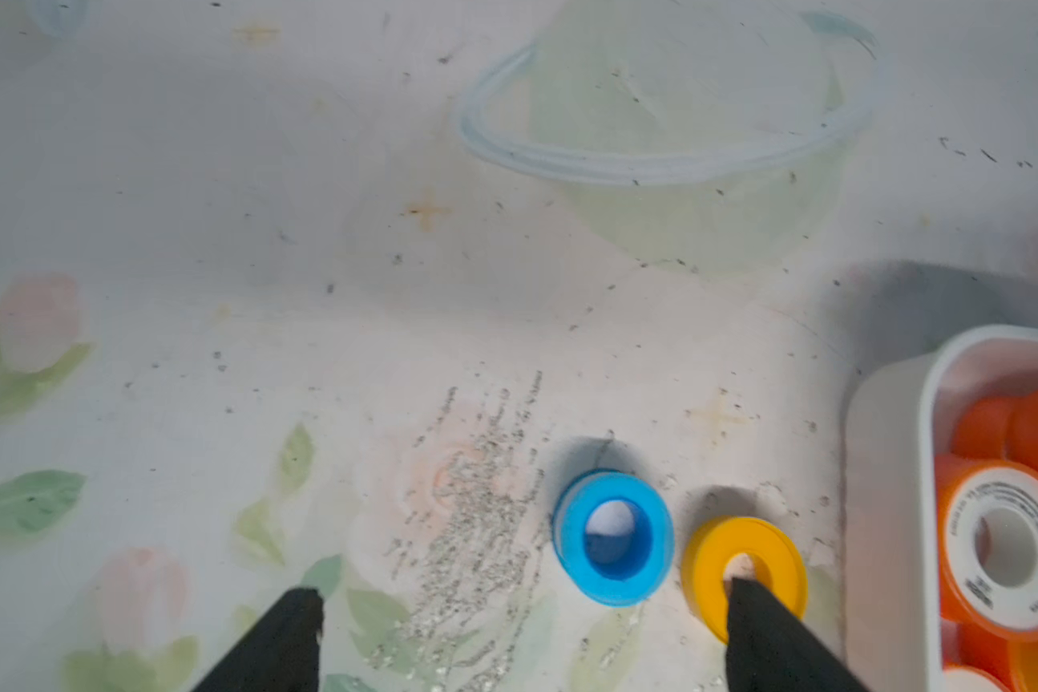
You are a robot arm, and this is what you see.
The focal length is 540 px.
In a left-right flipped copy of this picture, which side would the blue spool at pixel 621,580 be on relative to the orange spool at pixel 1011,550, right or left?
Right.
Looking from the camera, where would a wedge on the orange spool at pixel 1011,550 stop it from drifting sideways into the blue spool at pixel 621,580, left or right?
Left.
